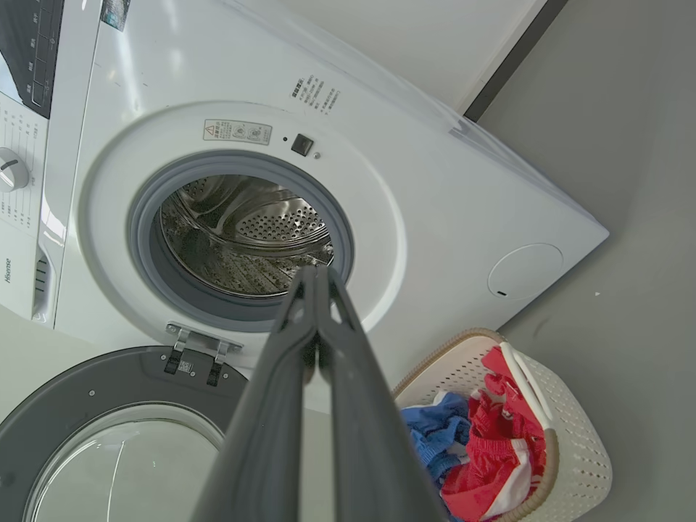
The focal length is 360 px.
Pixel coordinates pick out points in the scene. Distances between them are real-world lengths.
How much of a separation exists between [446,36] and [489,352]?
0.764m

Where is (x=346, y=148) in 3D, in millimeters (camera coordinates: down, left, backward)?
(-139, 3, -440)

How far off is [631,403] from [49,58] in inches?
31.17

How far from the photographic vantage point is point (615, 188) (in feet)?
1.973

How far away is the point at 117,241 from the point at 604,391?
0.718 meters

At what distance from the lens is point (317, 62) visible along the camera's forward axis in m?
0.365

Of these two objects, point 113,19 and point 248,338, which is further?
point 248,338

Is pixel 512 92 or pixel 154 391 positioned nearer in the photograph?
pixel 154 391

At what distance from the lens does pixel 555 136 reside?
2.469ft

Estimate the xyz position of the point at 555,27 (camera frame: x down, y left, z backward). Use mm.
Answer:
(-553, -489, -868)

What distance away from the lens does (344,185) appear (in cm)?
47.6

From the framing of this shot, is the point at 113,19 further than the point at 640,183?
No

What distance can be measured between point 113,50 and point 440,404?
25.95 inches

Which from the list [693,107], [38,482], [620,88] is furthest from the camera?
[620,88]

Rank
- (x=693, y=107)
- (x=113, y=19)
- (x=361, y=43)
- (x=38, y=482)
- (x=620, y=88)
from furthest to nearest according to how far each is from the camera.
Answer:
(x=361, y=43) > (x=620, y=88) > (x=693, y=107) > (x=38, y=482) > (x=113, y=19)

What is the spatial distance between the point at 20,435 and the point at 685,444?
830mm

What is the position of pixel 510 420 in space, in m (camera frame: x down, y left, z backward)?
(0.235, -0.238, -0.551)

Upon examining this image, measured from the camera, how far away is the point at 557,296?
0.620 metres

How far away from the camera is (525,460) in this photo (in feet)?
1.570

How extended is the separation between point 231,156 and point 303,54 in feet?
0.492

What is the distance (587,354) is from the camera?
0.544 meters

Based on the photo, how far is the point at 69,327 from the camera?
567 mm

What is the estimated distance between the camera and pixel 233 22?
0.335 metres
